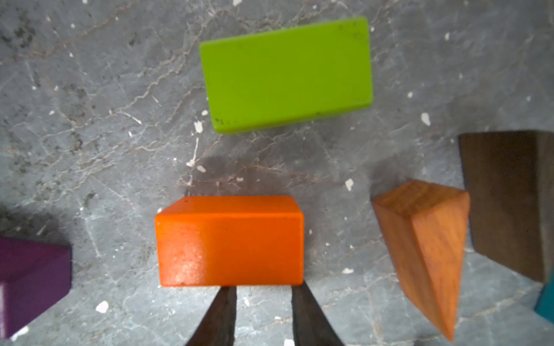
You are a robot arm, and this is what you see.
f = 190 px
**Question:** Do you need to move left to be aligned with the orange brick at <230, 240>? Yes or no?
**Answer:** yes

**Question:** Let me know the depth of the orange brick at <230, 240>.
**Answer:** around 76mm

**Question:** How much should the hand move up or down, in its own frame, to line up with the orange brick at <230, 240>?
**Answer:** up 32mm

